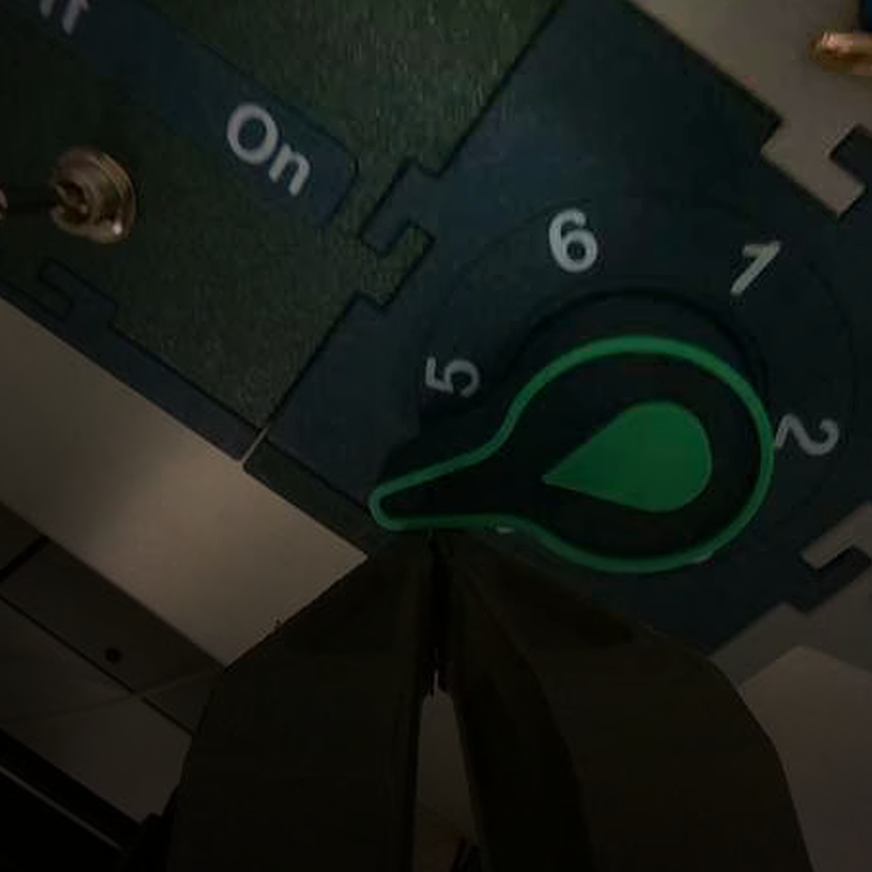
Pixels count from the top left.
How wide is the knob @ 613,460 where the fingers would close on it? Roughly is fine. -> 39 mm
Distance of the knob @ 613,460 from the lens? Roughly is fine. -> 128 mm
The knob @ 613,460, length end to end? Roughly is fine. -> 58 mm
